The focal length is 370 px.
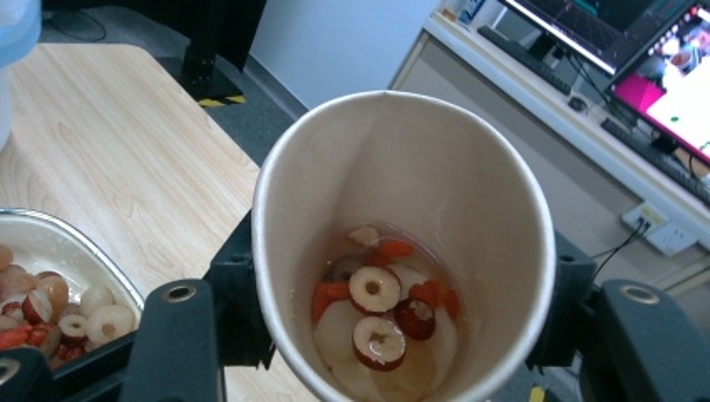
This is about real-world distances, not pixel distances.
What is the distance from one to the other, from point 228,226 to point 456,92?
1136 millimetres

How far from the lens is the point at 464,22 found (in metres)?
1.36

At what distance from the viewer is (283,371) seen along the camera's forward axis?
344 mm

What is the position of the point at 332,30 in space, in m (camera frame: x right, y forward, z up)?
(-0.089, 1.521, 0.713)

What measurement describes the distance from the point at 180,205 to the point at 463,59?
115.7 centimetres

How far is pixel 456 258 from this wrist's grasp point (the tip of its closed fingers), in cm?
2.6

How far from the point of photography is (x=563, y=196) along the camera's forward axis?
1.23 m

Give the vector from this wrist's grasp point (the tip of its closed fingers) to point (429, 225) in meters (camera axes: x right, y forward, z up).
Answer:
(0.017, 0.011, -0.002)

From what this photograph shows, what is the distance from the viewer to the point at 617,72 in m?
1.34

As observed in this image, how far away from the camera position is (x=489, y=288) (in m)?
0.09

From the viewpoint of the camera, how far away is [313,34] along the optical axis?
5.179 ft

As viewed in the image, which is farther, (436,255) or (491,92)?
(491,92)

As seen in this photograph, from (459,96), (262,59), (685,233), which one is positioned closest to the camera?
(685,233)

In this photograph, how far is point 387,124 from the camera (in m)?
0.10

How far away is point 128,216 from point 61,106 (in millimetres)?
186

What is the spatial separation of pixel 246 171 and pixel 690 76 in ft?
5.03

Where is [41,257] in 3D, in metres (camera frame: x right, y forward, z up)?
(-0.189, 0.218, -0.034)

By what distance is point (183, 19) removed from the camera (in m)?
1.53

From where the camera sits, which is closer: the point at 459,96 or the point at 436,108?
the point at 436,108

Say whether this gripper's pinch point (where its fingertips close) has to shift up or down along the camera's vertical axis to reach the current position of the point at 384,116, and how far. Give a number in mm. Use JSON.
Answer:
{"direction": "up", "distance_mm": 30}

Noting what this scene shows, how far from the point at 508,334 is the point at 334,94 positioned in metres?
1.64

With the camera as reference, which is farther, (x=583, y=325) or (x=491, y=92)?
(x=491, y=92)

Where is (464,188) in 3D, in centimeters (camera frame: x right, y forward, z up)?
(3.1, 10.1, 0.3)

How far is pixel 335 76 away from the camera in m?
1.59

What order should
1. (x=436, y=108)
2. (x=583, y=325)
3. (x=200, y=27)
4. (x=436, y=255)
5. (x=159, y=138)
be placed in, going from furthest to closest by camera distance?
1. (x=200, y=27)
2. (x=159, y=138)
3. (x=436, y=255)
4. (x=436, y=108)
5. (x=583, y=325)

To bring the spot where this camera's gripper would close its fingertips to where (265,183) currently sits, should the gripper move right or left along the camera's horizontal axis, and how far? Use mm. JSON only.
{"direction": "left", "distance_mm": 27}

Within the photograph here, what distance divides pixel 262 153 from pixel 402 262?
143.4cm
